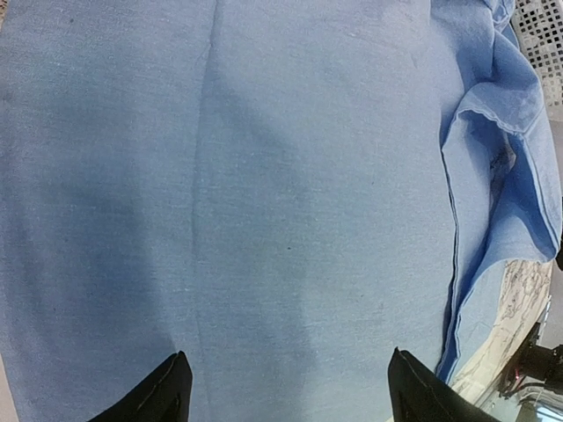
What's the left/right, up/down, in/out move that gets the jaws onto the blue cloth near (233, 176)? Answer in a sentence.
2.5cm left, 5.0cm up and 6.1cm forward to get there.
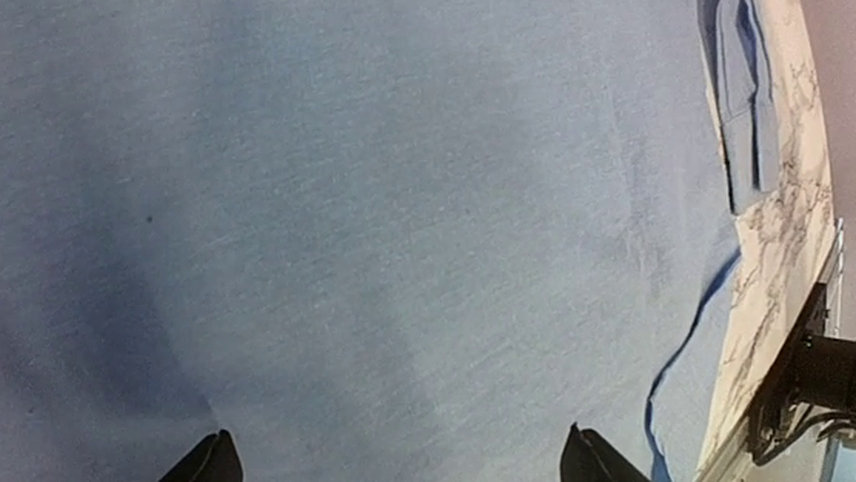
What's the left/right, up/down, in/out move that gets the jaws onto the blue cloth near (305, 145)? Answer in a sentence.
2.4cm left, 4.4cm up and 6.1cm forward to get there.
